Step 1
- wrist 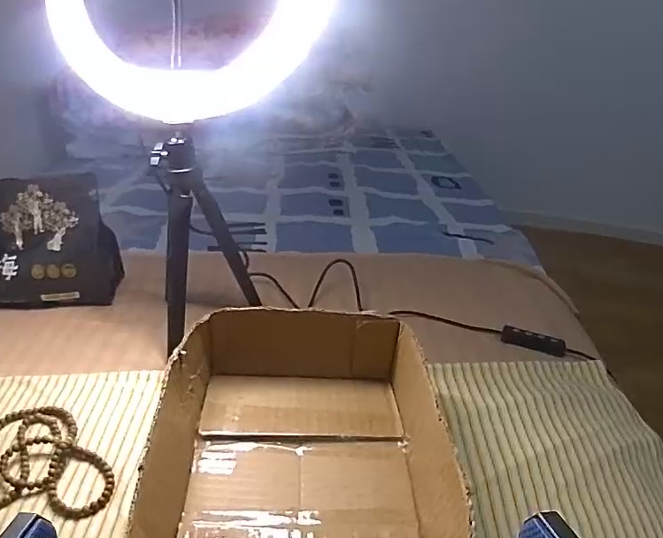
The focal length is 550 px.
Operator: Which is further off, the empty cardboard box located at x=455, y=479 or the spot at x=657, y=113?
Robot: The spot at x=657, y=113
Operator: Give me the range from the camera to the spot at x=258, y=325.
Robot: About 43.5 centimeters
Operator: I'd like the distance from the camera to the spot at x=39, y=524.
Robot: About 8.6 centimeters
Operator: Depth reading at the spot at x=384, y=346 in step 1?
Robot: About 44.3 centimeters
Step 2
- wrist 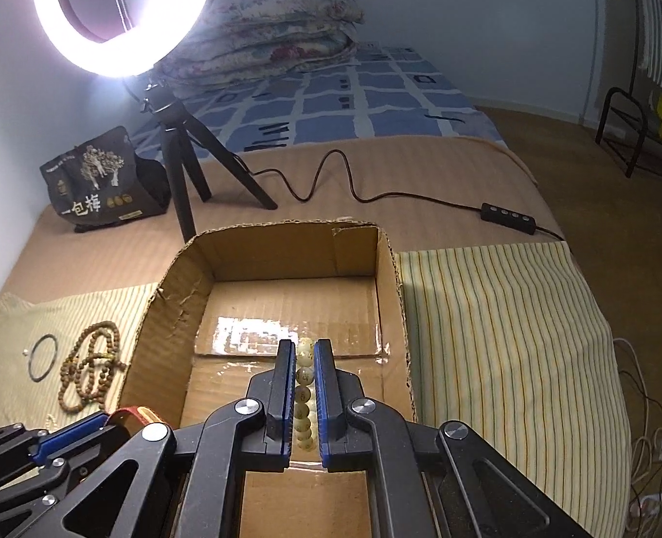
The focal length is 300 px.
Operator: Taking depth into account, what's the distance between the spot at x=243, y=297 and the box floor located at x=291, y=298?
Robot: About 4.4 centimeters
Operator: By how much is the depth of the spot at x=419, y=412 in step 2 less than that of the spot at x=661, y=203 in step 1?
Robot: 161.0 centimeters
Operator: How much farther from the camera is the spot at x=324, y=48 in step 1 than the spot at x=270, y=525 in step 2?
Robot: 99.5 centimeters
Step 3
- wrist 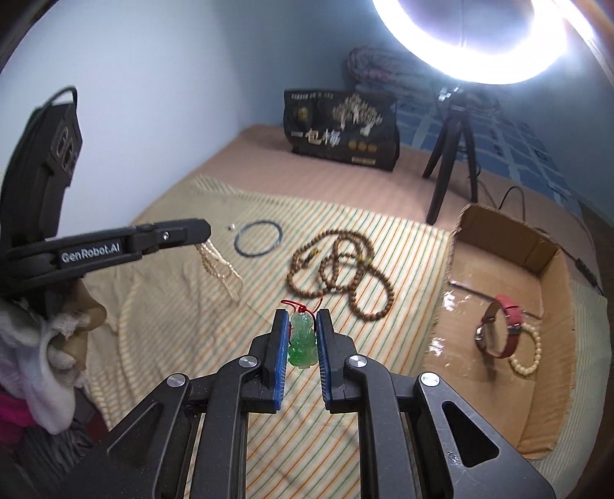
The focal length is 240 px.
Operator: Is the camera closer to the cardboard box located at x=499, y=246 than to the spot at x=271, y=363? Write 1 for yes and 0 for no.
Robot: 0
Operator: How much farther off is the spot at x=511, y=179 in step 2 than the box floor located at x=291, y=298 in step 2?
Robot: About 9.3 centimeters
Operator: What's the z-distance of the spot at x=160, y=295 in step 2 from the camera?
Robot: About 20.4 centimeters
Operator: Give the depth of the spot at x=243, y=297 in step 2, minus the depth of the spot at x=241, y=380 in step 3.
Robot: 19.2 centimeters
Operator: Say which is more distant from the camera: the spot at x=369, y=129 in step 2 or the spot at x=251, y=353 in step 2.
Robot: The spot at x=369, y=129 in step 2
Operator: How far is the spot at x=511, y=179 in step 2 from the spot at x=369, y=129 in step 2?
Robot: About 25.8 centimeters
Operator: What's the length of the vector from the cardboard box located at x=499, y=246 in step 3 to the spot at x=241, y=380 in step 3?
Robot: About 33.2 centimeters
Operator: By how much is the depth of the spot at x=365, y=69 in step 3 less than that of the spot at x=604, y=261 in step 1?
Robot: 88.8 centimeters
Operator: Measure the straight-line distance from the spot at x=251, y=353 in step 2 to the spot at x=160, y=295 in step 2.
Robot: About 8.5 centimeters
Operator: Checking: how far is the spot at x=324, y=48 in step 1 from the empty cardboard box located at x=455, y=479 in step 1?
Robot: About 104.3 centimeters
